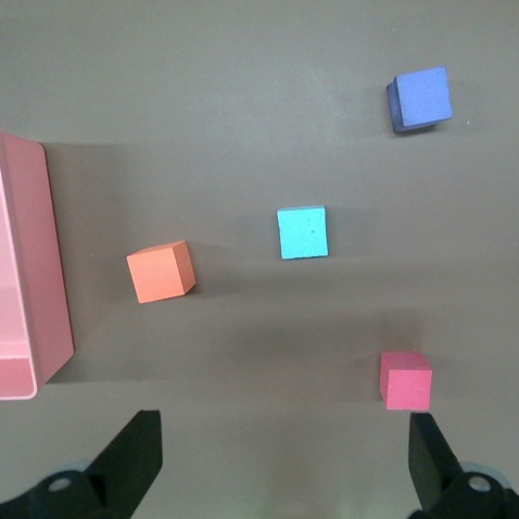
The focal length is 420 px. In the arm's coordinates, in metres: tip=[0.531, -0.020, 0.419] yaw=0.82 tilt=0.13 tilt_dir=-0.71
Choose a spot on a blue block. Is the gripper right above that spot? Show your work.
Blue block: pixel (302, 225)
Where the gripper would land: (303, 248)
Gap right in the image ≈ -0.001 m
Gap up in the image ≈ 0.029 m
Image right, in the arm's axes = (cos(yaw), sin(yaw)) = (cos(0.82), sin(0.82)) = (0.682, 0.731)
Image up, in the arm's axes = (-sin(yaw), cos(yaw)) = (-0.731, 0.682)
Move = gap right · image right + gap up · image up = -0.001 · (0.682, 0.731) + 0.029 · (-0.731, 0.682) = (-0.022, 0.019) m
Goal = tip + move = (0.531, -0.020) + (-0.022, 0.019) = (0.509, -0.001) m
Length of the move = √((-0.022)² + 0.019²) = 0.029 m
Lined up (within 0.02 m)? 0.029 ≥ 0.02, so no
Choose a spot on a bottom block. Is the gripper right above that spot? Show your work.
Bottom block: pixel (405, 371)
Where the gripper would land: (303, 248)
Gap right in the image ≈ 0.131 m
Gap up in the image ≈ -0.169 m
Image right, in the arm's axes = (cos(yaw), sin(yaw)) = (cos(0.82), sin(0.82)) = (0.682, 0.731)
Image up, in the arm's axes = (-sin(yaw), cos(yaw)) = (-0.731, 0.682)
Move = gap right · image right + gap up · image up = 0.131 · (0.682, 0.731) + (-0.169) · (-0.731, 0.682) = (0.213, -0.019) m
Goal = tip + move = (0.531, -0.020) + (0.213, -0.019) = (0.744, -0.039) m
Length of the move = √(0.213² + (-0.019)²) = 0.214 m
Lined up (within 0.02 m)? 0.214 ≥ 0.02, so no
